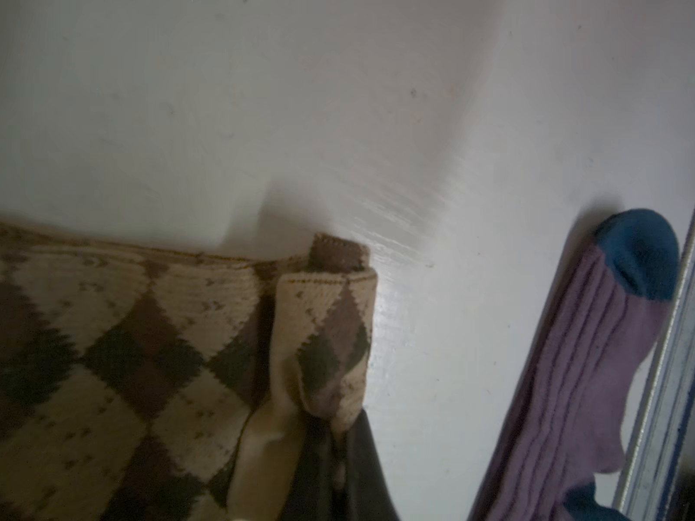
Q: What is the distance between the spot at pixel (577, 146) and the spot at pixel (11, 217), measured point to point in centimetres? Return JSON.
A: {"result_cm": 22.7}
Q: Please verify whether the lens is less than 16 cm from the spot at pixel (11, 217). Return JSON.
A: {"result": true}
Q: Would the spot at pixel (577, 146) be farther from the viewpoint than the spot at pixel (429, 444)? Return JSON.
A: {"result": true}
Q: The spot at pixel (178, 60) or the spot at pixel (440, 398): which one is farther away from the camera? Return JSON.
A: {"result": "spot at pixel (440, 398)"}
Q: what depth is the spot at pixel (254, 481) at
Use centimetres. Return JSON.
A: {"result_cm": 8.8}
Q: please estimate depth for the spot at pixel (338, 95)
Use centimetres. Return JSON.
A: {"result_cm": 10.0}
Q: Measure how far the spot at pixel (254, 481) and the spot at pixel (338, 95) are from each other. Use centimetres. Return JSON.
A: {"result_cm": 12.0}
